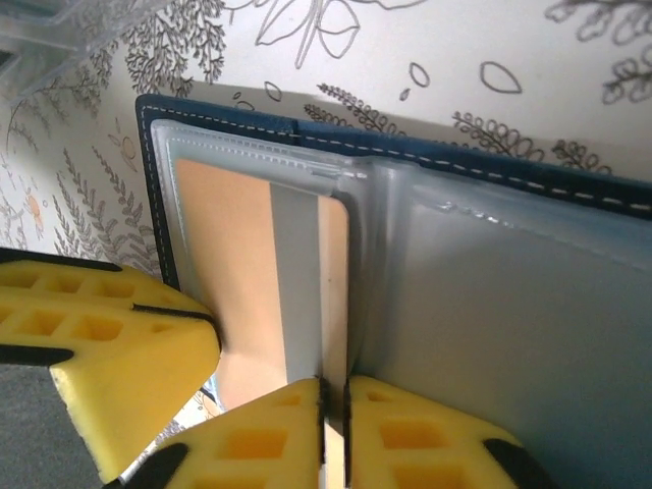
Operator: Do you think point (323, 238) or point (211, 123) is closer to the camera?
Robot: Point (323, 238).
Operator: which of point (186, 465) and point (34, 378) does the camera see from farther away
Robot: Point (34, 378).
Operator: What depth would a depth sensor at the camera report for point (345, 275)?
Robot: 76 millimetres.
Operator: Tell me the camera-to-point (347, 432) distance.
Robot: 80 millimetres.
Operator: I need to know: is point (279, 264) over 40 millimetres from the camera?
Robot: Yep.
